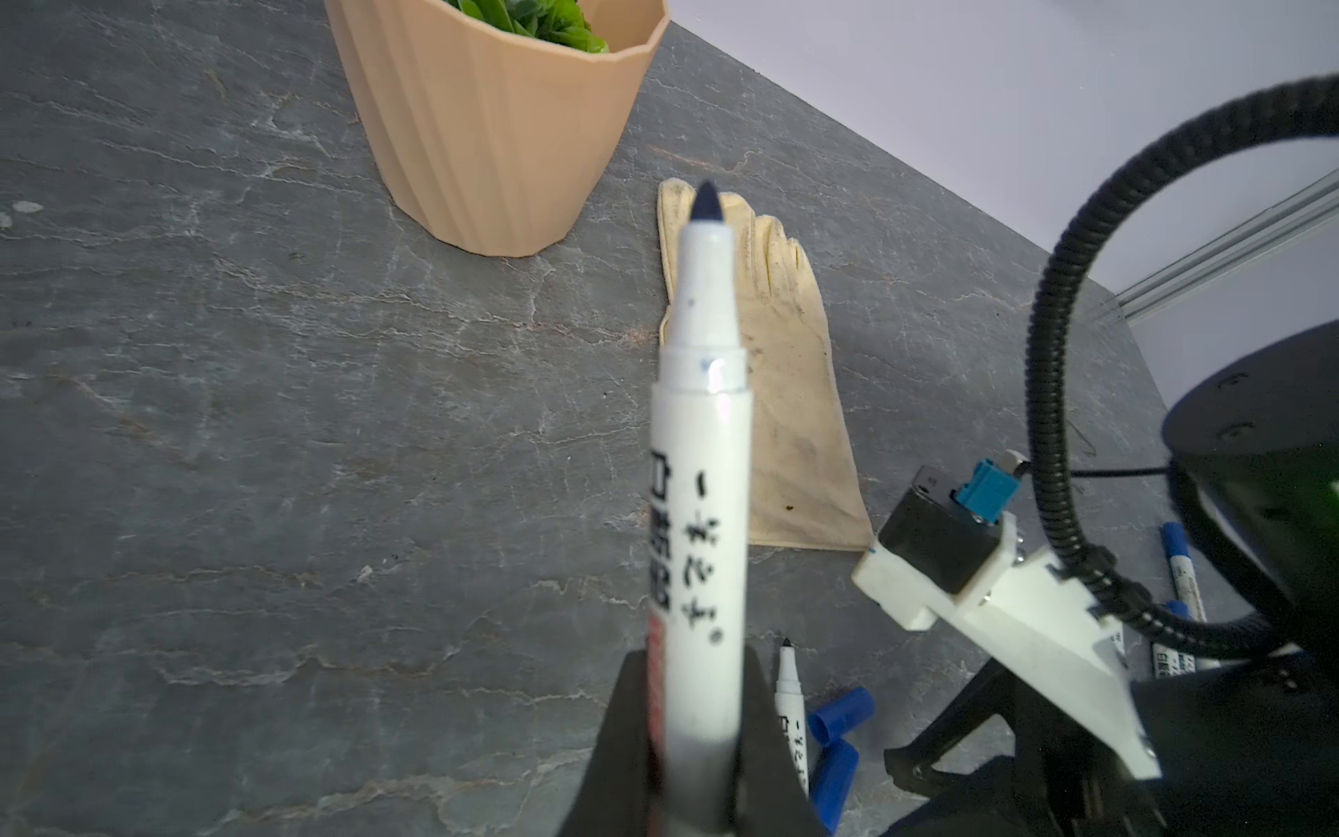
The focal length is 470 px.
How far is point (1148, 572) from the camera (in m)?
0.414
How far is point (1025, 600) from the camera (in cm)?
15.7
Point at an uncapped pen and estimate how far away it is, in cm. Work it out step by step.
Pixel: (703, 449)
Opposite edges: (650, 510), (749, 512)
Size in the image = sqrt((749 - 650)^2 + (512 - 510)^2) = 99 px
True size ≈ 1.2 cm
Distance from the camera = focal length * true size / size in the image = 470 * 1.2 / 99 = 5.7 cm
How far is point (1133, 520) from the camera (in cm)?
44.0
